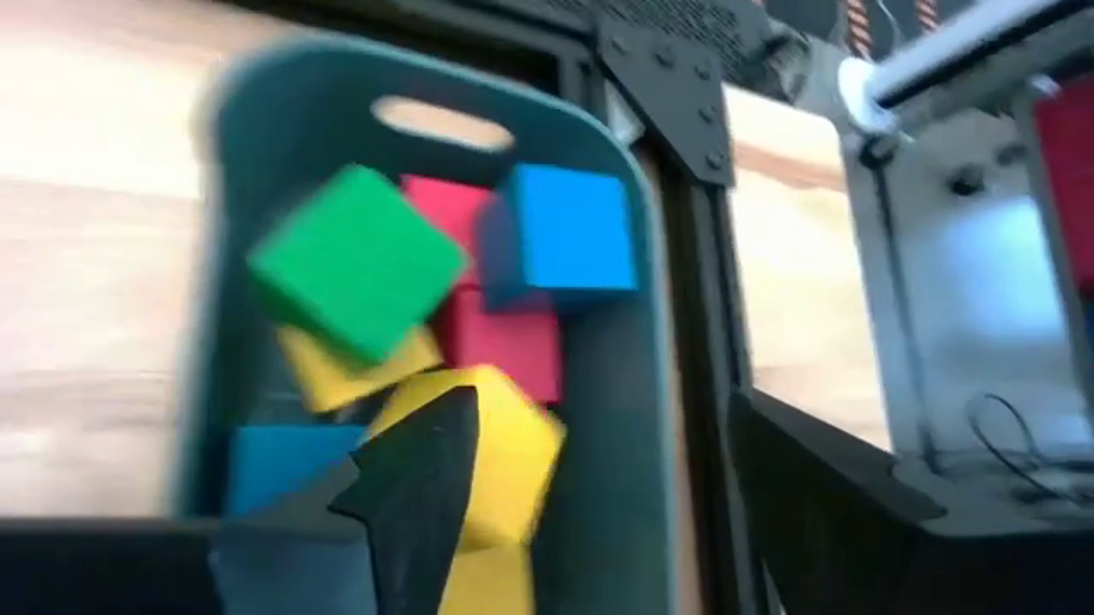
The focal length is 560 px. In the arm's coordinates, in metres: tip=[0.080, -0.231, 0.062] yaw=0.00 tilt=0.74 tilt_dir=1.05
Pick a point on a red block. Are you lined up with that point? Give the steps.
Red block: at (506, 340)
Going straight down, the gripper lands at: (548, 413)
Offset right in the image ≈ -0.006 m
Offset up in the image ≈ 0.019 m
Image right, in the arm's axes = (cos(yaw), sin(yaw)) = (cos(0.00), sin(0.00)) = (1.000, 0.000)
Image up, in the arm's axes = (-sin(yaw), cos(yaw)) = (0.000, 1.000)
Move = offset right * image right + offset up * image up = -0.006 * (1.000, 0.000) + 0.019 * (0.000, 1.000) = (-0.006, 0.019) m
Target = tip + move = (0.080, -0.231) + (-0.006, 0.019) = (0.074, -0.212) m
Length of the move = sqrt((-0.006)^2 + 0.019^2) = 0.01992 m
Lined up (within 0.02 m)? 0.01992 < 0.02, so yes
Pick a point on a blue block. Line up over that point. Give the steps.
Blue block: at (552, 229)
Going straight down, the gripper lands at: (548, 413)
Offset right in the image ≈ -0.006 m
Offset up in the image ≈ 0.040 m
Image right, in the arm's axes = (cos(yaw), sin(yaw)) = (cos(0.00), sin(0.00)) = (1.000, 0.000)
Image up, in the arm's axes = (-sin(yaw), cos(yaw)) = (0.000, 1.000)
Move = offset right * image right + offset up * image up = -0.006 * (1.000, 0.000) + 0.040 * (0.000, 1.000) = (-0.006, 0.040) m
Target = tip + move = (0.080, -0.231) + (-0.006, 0.040) = (0.074, -0.191) m
Length of the move = sqrt((-0.006)^2 + 0.040^2) = 0.040 m
Already lined up (within 0.02 m)? 0.040 >= 0.02, so no
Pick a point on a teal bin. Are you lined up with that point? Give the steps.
Teal bin: at (298, 127)
Going straight down, the gripper lands at: (548, 413)
Offset right in the image ≈ -0.063 m
Offset up in the image ≈ 0.063 m
Image right, in the arm's axes = (cos(yaw), sin(yaw)) = (cos(0.00), sin(0.00)) = (1.000, 0.000)
Image up, in the arm's axes = (-sin(yaw), cos(yaw)) = (0.000, 1.000)
Move = offset right * image right + offset up * image up = -0.063 * (1.000, 0.000) + 0.063 * (0.000, 1.000) = (-0.063, 0.063) m
Target = tip + move = (0.080, -0.231) + (-0.063, 0.063) = (0.017, -0.168) m
Length of the move = sqrt((-0.063)^2 + 0.063^2) = 0.089 m
Lined up (within 0.02 m)? 0.089 >= 0.02, so no
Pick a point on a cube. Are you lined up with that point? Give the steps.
Cube: at (354, 265)
Going straight down, the gripper lands at: (548, 413)
Offset right in the image ≈ -0.048 m
Offset up in the image ≈ 0.024 m
Image right, in the arm's axes = (cos(yaw), sin(yaw)) = (cos(0.00), sin(0.00)) = (1.000, 0.000)
Image up, in the arm's axes = (-sin(yaw), cos(yaw)) = (0.000, 1.000)
Move = offset right * image right + offset up * image up = -0.048 * (1.000, 0.000) + 0.024 * (0.000, 1.000) = (-0.048, 0.024) m
Target = tip + move = (0.080, -0.231) + (-0.048, 0.024) = (0.032, -0.207) m
Length of the move = sqrt((-0.048)^2 + 0.024^2) = 0.054 m
Lined up (within 0.02 m)? 0.054 >= 0.02, so no
